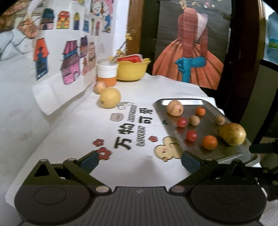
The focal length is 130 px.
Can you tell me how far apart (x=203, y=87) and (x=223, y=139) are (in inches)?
33.05

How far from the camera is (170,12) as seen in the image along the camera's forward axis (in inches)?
25.58

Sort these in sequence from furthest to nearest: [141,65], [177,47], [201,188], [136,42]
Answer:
[177,47] → [136,42] → [141,65] → [201,188]

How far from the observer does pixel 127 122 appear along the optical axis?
0.301m

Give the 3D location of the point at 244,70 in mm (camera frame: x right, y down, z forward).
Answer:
(831, -399, 715)

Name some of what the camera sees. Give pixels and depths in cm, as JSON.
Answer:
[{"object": "yellow lemon-like fruit", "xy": [110, 98], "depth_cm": 32.2}, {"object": "orange-and-white cup", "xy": [106, 74], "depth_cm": 44.3}, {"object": "white tabletop", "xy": [73, 131], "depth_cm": 24.7}]

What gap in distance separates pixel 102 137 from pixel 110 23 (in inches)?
21.53

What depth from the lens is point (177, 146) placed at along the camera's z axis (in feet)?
0.801

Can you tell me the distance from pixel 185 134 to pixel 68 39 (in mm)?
352

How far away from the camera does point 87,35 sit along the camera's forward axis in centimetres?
30.0

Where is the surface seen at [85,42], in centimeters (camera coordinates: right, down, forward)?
(-15.6, -22.7, 29.8)

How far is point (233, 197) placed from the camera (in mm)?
42

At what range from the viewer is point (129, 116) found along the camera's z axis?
0.325m

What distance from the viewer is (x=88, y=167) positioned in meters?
0.107

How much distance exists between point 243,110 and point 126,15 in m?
1.021

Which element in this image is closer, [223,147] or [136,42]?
[223,147]

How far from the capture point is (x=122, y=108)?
0.356m

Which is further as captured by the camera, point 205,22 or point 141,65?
point 205,22
